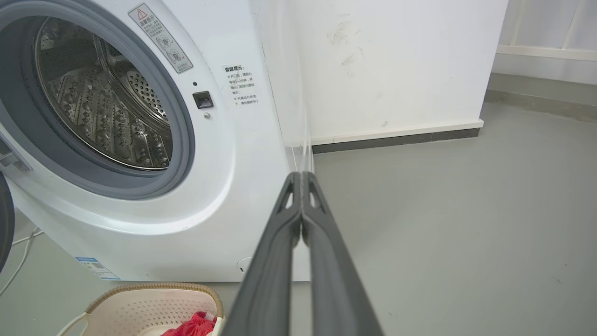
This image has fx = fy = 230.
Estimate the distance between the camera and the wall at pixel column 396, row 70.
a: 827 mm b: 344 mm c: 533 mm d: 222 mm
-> a
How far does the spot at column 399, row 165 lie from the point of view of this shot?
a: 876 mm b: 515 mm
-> a
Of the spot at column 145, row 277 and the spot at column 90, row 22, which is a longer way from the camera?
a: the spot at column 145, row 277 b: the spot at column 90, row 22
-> a
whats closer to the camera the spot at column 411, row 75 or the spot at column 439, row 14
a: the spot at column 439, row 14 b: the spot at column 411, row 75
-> a
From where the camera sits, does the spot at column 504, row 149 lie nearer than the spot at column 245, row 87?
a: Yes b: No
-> b
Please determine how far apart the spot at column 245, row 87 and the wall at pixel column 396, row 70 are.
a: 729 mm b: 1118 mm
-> a
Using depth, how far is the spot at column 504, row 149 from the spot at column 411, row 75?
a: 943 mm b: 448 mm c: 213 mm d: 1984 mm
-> b
